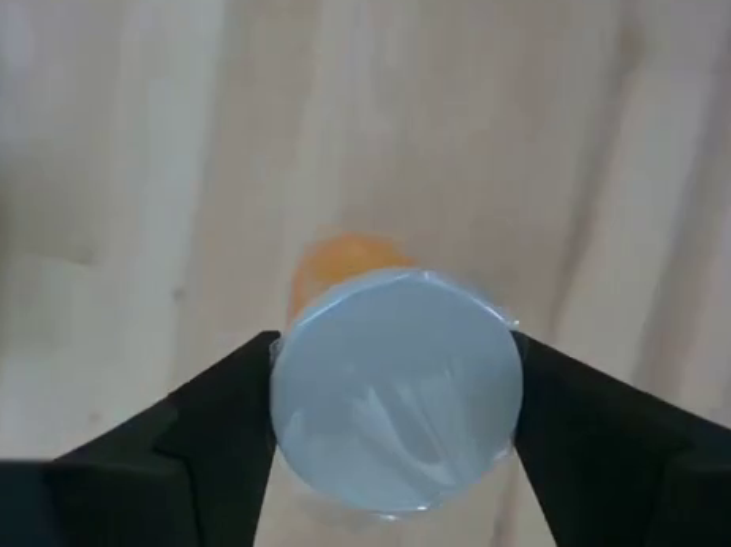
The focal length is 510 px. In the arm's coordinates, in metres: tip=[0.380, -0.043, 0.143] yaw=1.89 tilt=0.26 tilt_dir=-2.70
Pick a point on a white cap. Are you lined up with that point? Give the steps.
White cap: at (396, 373)
Where the gripper would land: (393, 356)
Error right in the image ≈ 0.000 m
Error up in the image ≈ 0.001 m
Image right, in the arm's axes = (cos(yaw), sin(yaw)) = (cos(1.89), sin(1.89)) = (-0.314, 0.949)
Image up, in the arm's axes = (-sin(yaw), cos(yaw)) = (-0.949, -0.314)
Move = error right × image right + error up × image up = 0.000 × (-0.314, 0.949) + 0.001 × (-0.949, -0.314) = (-0.001, 0.000) m
Target = tip + move = (0.380, -0.043) + (-0.001, 0.000) = (0.379, -0.043) m
Distance to move = √((-0.001)² + 0.000²) = 0.001 m
Lined up (within 0.02 m)? 0.001 < 0.02, so yes
